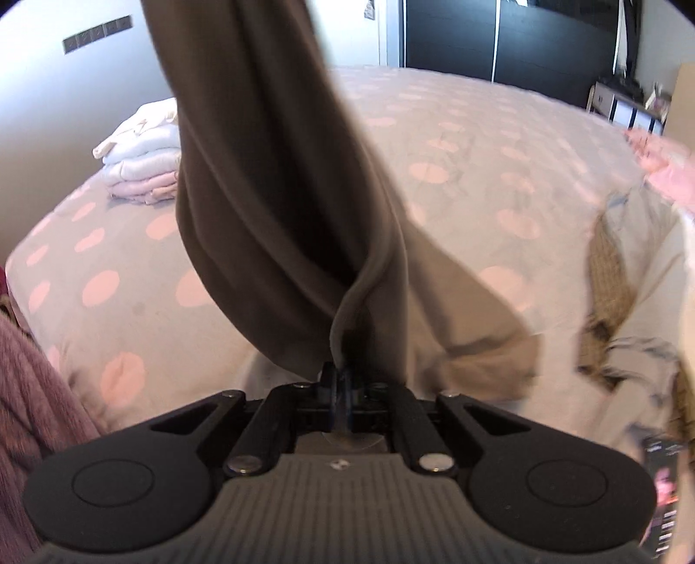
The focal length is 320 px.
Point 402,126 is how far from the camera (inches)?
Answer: 27.4
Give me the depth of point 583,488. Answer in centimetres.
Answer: 4.0
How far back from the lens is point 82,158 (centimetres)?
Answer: 119.1
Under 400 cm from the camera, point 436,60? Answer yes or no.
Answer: Yes.
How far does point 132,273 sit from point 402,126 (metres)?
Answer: 0.651
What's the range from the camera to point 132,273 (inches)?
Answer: 15.5
